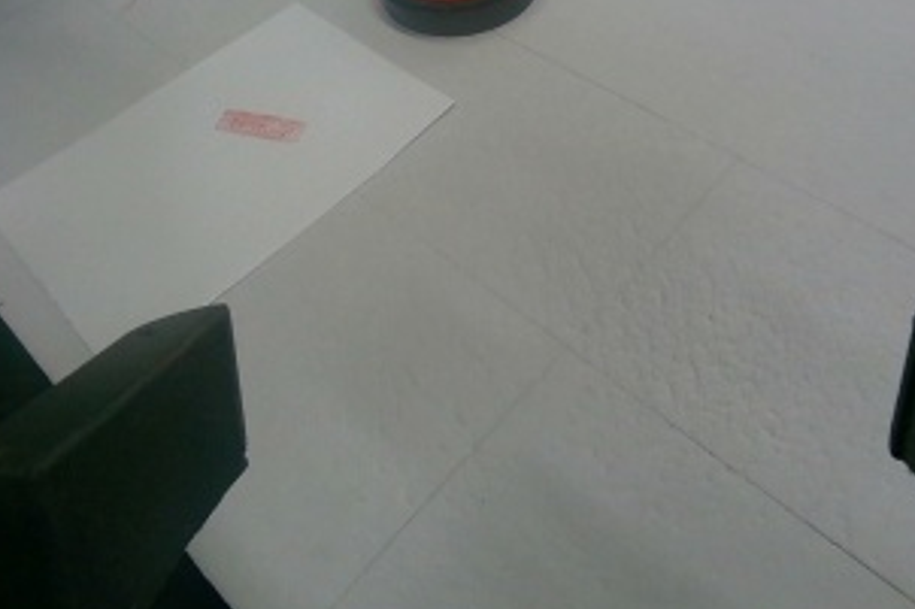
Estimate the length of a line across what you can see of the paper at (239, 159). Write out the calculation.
Actual size ~ 14.6 cm
Endpoints: (44, 284), (392, 63)
Size in pixels = sqrt((392 - 44)**2 + (284 - 63)**2) = 412 px
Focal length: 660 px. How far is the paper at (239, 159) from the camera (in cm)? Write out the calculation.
Distance = focal length * actual size / size in pixels = 660 * 14.6 / 412 = 23.4 cm
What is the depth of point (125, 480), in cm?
6.5
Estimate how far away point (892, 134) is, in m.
0.222
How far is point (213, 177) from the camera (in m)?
0.237
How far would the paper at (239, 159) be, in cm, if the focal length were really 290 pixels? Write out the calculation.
Distance = focal length * actual size / size in pixels = 290 * 14.6 / 412 = 10.3 cm
